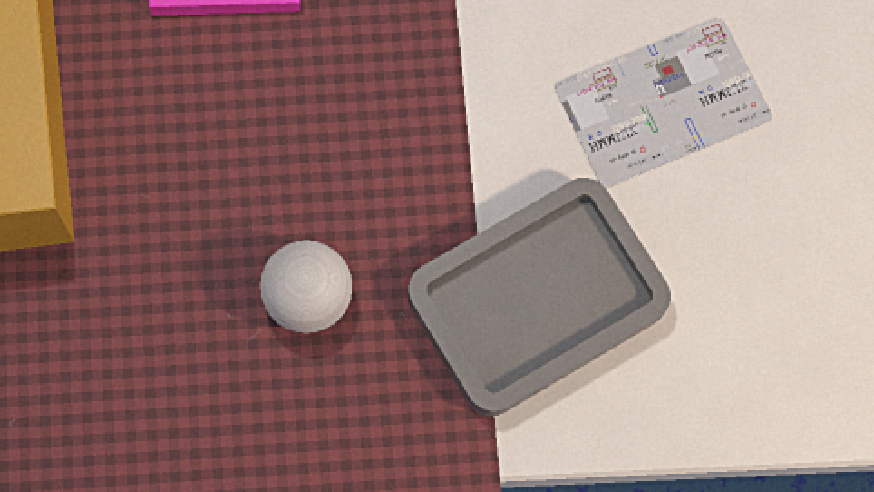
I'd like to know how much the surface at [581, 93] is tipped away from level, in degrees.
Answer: Around 0 deg
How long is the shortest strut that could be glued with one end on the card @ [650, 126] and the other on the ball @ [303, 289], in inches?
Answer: Around 4.9 inches
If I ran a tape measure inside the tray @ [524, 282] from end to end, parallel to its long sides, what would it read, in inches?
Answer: Around 3.3 inches
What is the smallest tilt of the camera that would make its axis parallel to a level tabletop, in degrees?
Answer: Around 76 deg
